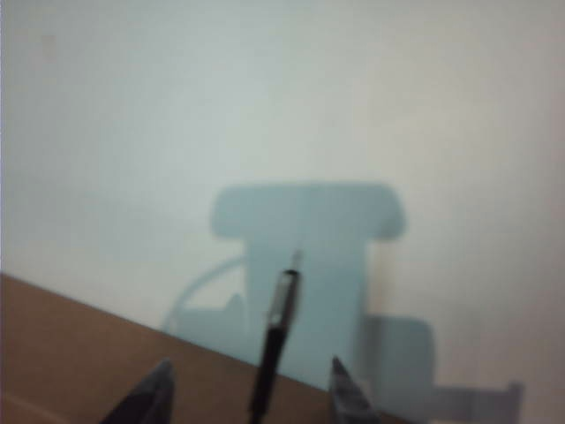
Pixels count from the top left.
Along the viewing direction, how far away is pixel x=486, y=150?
Somewhere near 158 millimetres.

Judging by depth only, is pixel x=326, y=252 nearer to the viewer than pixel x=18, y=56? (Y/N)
Y

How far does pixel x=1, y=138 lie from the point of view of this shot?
219 millimetres or so.

